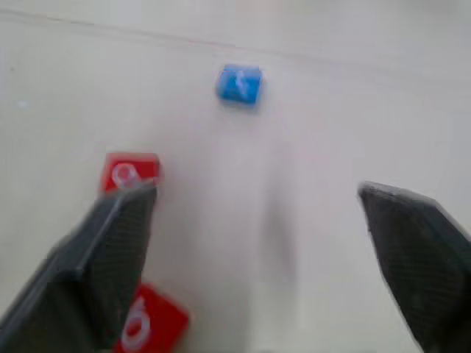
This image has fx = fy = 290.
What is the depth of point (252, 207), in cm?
16.5
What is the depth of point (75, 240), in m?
0.061
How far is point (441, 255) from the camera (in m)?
0.061
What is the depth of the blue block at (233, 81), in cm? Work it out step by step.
Actual size ≈ 3.1 cm
Opposite edges: (219, 79), (259, 87)
Size in the image = sqrt((259 - 219)^2 + (87 - 79)^2) = 41 px
Distance = focal length * actual size / size in the image = 290 * 3.1 / 41 = 21.9 cm
